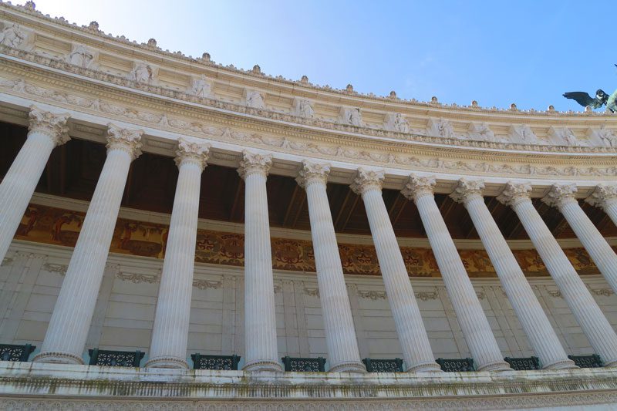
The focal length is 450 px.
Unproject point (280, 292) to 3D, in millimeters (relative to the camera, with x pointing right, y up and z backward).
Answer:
(-1368, -4235, -22109)

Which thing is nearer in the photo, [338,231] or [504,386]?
[504,386]

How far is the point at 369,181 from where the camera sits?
64.0 ft

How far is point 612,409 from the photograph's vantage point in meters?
14.0

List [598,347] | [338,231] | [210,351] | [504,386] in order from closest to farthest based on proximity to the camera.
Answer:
1. [504,386]
2. [598,347]
3. [210,351]
4. [338,231]

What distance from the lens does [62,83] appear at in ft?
56.2

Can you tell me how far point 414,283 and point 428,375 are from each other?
1202 cm

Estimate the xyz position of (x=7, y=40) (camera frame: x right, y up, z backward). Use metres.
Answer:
(-11.85, 6.50, -17.91)

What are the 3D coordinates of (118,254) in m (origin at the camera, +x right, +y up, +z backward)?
(-8.60, -2.23, -20.58)

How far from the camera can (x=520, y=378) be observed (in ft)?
45.6

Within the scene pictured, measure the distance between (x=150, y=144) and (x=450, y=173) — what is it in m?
13.3

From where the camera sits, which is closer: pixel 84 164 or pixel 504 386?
pixel 504 386

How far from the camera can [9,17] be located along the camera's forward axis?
62.2 ft

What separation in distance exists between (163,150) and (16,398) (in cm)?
1037

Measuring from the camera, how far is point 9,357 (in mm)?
12719

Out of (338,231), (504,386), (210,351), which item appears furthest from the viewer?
(338,231)

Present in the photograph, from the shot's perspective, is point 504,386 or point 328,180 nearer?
point 504,386

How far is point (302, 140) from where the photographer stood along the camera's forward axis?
20.1m

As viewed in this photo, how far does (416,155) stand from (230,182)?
359 inches

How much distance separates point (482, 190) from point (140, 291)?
634 inches

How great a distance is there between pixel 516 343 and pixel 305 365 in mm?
13965

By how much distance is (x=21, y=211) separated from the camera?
519 inches

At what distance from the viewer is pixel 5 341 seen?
54.4 ft
